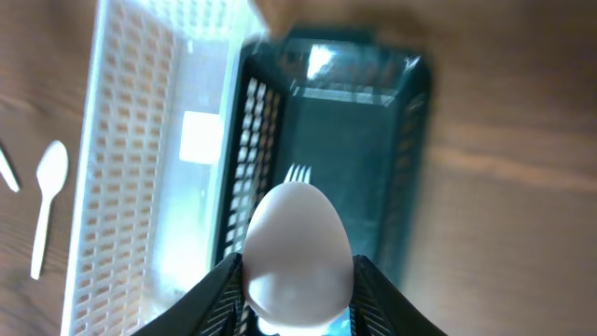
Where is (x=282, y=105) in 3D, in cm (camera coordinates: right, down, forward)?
(-1.2, -5.5, 27.0)

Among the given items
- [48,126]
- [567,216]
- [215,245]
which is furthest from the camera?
[48,126]

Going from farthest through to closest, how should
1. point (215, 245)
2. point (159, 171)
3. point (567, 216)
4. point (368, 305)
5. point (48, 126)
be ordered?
1. point (48, 126)
2. point (159, 171)
3. point (567, 216)
4. point (215, 245)
5. point (368, 305)

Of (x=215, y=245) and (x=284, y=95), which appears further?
(x=284, y=95)

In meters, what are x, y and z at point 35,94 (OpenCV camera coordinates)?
(-0.318, -0.088, 0.367)

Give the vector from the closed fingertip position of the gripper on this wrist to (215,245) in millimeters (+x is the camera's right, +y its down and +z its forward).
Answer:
(-55, 19, 111)

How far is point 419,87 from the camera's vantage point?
0.25m

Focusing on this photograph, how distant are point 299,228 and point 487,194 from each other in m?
0.21

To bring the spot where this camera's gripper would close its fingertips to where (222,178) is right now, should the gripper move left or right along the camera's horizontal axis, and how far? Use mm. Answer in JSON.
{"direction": "left", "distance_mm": 48}

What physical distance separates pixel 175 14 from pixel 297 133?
14.9 centimetres

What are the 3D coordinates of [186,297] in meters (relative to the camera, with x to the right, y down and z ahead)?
(-0.026, 0.031, 0.071)

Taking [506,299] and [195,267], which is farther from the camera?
[195,267]

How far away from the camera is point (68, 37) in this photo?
353 millimetres

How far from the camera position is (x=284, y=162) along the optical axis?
0.918ft

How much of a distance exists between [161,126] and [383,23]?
0.746 feet

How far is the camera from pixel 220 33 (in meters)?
0.29

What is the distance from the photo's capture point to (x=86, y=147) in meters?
0.23

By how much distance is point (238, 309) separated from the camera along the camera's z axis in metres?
0.09

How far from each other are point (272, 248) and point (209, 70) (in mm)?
255

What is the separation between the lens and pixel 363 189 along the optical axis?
265mm

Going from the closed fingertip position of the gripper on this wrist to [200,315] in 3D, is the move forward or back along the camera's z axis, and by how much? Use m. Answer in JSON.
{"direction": "back", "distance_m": 0.032}

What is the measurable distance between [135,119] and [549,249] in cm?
35.7

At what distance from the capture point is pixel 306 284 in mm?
88

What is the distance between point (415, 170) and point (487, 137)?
0.201ft

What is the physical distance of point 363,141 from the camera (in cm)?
26.4

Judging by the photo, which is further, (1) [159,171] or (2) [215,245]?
(1) [159,171]

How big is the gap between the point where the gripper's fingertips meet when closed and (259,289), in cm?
1.2
